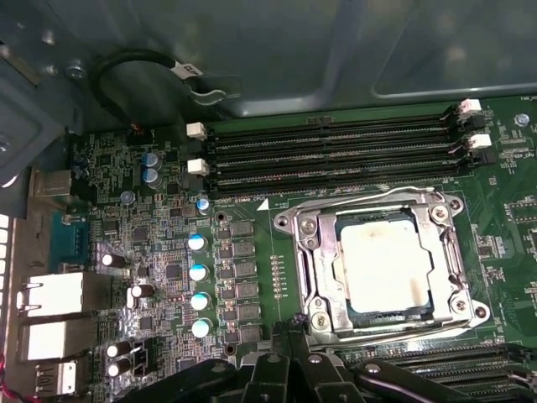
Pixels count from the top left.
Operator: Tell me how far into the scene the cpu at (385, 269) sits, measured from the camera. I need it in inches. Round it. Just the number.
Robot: 7
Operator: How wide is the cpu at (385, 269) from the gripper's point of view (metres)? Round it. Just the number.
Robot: 0.05
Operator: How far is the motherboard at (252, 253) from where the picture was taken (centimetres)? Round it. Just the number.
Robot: 17
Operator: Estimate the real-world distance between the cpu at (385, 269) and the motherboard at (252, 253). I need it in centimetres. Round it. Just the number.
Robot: 7
